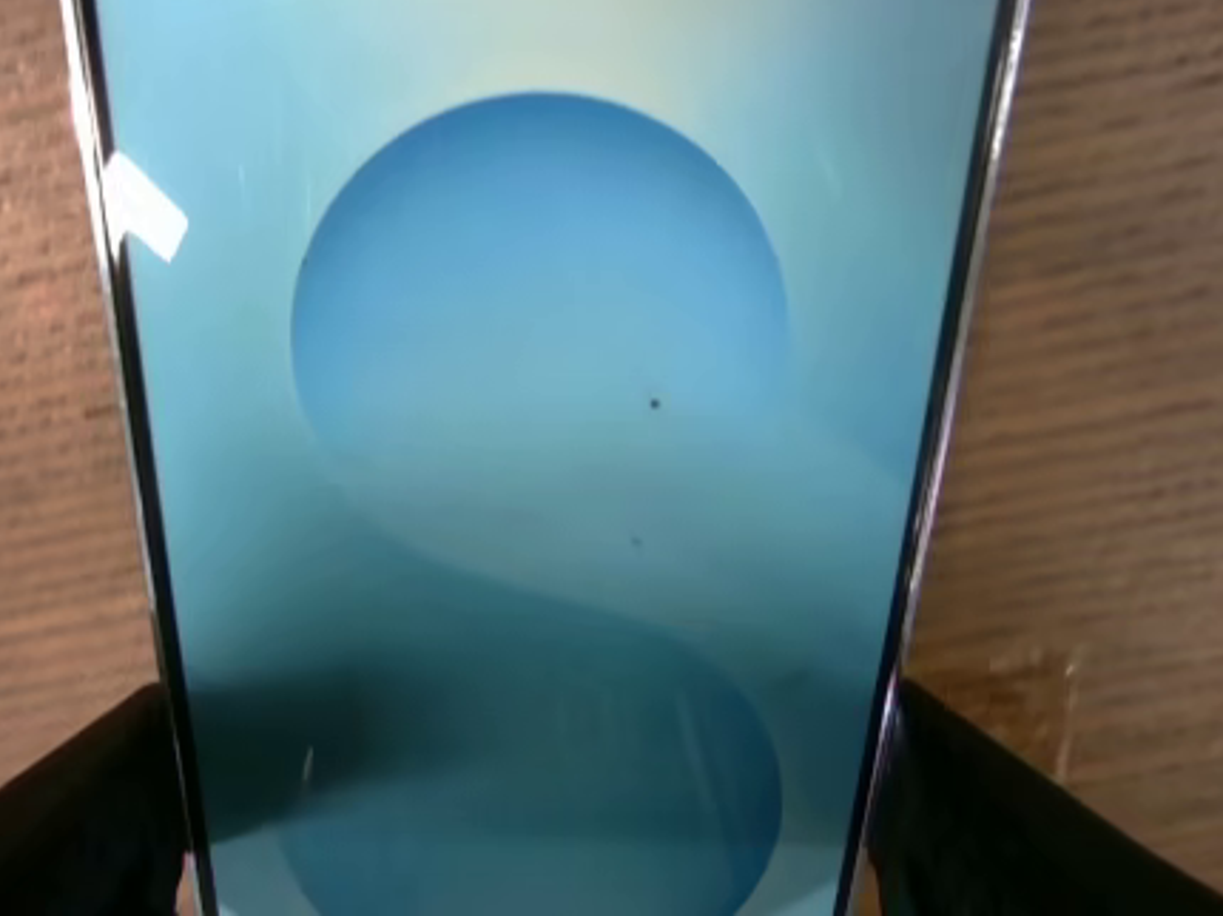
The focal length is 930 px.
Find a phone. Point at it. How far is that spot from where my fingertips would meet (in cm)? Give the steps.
Where the fingertips would meet: pixel (527, 733), depth ≈ 9.5 cm
Phone: pixel (538, 149), depth ≈ 7.0 cm
Ahead = object depth − fingertip depth = 7.0 − 9.5 = -2.5 cm
Right of the fingertips ≈ 0.1 cm
Down from the fingertips ≈ -5.3 cm
Total distance = √(ahead² + right² + down²) = √((-2.5)² + 0.1² + (-5.3)²) = 5.9 cm
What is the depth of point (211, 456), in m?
0.077
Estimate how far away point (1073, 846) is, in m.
0.061
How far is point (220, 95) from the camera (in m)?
0.069
